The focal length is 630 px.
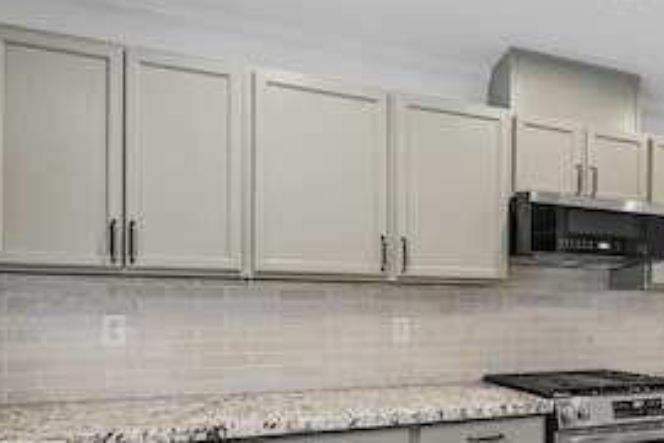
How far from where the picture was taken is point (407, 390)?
106 inches

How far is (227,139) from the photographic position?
250cm

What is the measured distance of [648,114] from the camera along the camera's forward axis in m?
3.46

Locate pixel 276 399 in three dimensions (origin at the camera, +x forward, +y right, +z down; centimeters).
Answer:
(248, -20, 71)

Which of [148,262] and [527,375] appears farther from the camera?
[527,375]

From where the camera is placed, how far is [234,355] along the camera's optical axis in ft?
8.82

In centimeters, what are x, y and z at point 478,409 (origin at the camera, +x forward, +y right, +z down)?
(219, 54, 70)

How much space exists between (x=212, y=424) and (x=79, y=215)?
0.86 m

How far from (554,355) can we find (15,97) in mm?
2482

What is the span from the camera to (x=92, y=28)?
2.80 m

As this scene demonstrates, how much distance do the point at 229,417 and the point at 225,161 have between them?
0.93 meters

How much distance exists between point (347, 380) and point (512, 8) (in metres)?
1.70

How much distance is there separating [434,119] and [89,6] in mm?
1375

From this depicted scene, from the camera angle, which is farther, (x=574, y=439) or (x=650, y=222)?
(x=650, y=222)

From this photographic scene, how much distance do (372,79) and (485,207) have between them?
0.82m

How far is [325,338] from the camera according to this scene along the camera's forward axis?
2.78 meters

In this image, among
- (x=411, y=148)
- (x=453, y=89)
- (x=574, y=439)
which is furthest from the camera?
(x=453, y=89)

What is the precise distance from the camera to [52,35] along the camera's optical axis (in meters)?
2.43

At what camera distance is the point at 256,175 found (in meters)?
2.49

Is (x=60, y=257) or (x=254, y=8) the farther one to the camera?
(x=254, y=8)

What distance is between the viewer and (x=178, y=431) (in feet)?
6.42

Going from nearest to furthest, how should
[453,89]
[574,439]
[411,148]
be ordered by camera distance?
[574,439], [411,148], [453,89]

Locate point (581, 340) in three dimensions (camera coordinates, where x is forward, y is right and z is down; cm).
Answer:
(310, 133, 63)
